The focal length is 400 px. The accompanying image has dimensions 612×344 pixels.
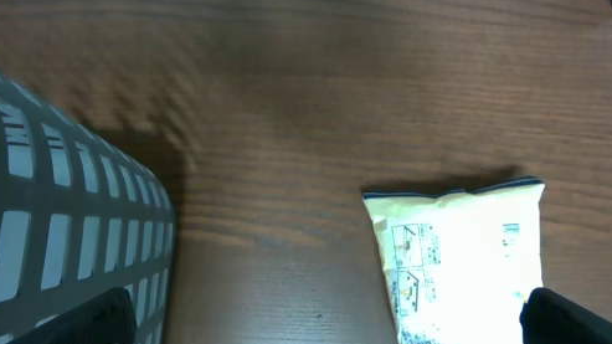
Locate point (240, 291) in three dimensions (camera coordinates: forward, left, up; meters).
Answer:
(0.324, 0.052, -0.095)

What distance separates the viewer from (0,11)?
0.368 metres

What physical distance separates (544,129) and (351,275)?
0.203 meters

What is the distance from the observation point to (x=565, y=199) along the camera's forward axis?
12.67 inches

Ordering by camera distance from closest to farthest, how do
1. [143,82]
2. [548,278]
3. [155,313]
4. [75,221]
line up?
[75,221], [155,313], [548,278], [143,82]

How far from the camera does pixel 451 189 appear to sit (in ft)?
1.074

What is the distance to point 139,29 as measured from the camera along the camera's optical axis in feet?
1.180

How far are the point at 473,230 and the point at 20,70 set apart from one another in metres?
0.398

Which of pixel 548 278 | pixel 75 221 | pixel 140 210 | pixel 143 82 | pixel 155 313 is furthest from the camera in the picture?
pixel 143 82

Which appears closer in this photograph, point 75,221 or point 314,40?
point 75,221

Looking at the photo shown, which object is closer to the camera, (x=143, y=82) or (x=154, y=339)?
(x=154, y=339)

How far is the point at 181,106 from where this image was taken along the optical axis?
0.348 meters

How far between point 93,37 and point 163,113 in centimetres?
9.6

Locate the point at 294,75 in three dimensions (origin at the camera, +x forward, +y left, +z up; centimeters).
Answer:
(34.7, 0.9, 8.3)

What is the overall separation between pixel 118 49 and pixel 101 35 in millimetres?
21

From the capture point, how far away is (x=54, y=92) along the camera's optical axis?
355 millimetres

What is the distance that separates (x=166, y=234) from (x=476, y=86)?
0.276m

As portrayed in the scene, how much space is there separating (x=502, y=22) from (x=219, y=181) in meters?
0.282

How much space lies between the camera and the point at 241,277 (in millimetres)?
325

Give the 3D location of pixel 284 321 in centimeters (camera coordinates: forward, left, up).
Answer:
(31.9, 1.6, -11.7)

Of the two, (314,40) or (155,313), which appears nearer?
(155,313)

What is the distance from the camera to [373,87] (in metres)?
0.343

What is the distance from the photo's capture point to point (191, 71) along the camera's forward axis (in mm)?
352
